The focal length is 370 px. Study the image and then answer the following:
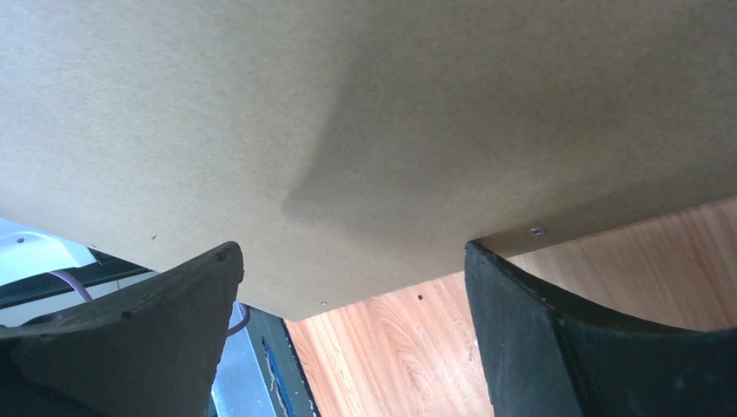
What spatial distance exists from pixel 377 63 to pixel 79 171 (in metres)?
0.16

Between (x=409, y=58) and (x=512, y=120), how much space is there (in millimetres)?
31

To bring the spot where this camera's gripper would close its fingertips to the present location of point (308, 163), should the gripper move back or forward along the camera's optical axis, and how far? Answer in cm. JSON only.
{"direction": "back", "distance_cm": 2.2}

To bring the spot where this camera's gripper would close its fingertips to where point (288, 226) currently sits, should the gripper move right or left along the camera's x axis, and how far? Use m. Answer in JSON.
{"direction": "left", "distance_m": 0.029}

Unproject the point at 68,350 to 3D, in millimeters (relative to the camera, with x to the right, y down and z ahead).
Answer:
(-52, 25, 64)

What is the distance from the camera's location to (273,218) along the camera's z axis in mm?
166

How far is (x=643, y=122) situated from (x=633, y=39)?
0.92 inches

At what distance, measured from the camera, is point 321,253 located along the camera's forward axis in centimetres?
18.6

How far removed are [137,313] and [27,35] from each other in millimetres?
89

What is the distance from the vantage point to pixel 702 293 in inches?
4.26

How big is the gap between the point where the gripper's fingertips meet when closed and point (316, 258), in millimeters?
49

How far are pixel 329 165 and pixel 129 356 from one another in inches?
2.98

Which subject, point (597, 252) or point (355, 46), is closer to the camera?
point (355, 46)

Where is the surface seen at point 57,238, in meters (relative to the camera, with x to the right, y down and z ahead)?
(-0.283, 0.030, 0.340)

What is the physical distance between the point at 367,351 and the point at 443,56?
229 millimetres

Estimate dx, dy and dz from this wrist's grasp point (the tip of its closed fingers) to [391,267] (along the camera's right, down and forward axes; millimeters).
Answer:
(19, 12, 34)

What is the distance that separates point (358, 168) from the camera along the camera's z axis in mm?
123

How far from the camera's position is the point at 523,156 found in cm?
10.5

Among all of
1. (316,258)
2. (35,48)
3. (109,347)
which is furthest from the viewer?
(316,258)

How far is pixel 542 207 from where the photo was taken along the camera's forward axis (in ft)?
0.40

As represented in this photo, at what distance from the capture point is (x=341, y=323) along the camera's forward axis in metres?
0.29

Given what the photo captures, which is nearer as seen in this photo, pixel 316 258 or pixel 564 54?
pixel 564 54

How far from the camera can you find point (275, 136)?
11.9 centimetres

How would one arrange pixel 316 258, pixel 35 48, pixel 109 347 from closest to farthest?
1. pixel 109 347
2. pixel 35 48
3. pixel 316 258

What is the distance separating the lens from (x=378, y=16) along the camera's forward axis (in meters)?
0.08

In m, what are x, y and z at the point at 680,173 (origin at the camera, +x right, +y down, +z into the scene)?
(0.085, -0.009, 0.099)
